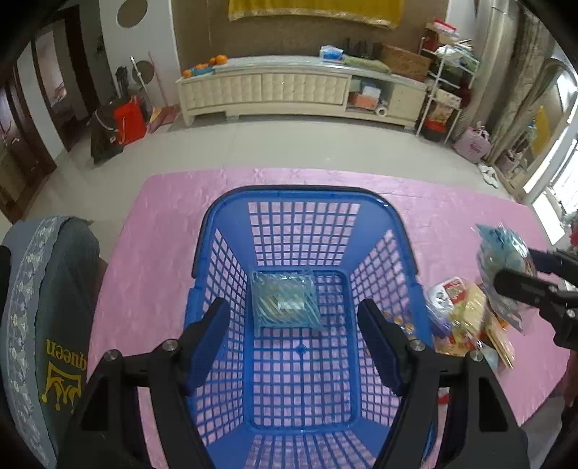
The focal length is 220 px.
Looking through the camera, the point at (247, 144) is about 1183 millimeters away.
The point at (254, 240) is at a depth of 250 millimeters.
In camera coordinates, the blue plastic basket at (300, 202) has a depth of 213 millimeters.
The camera's distance to the point at (452, 143) is greater than its distance to the point at (309, 344) by 1104 millimeters.
When the point at (321, 356) and the point at (449, 219) are compared by distance to the camera, the closer is the point at (321, 356).
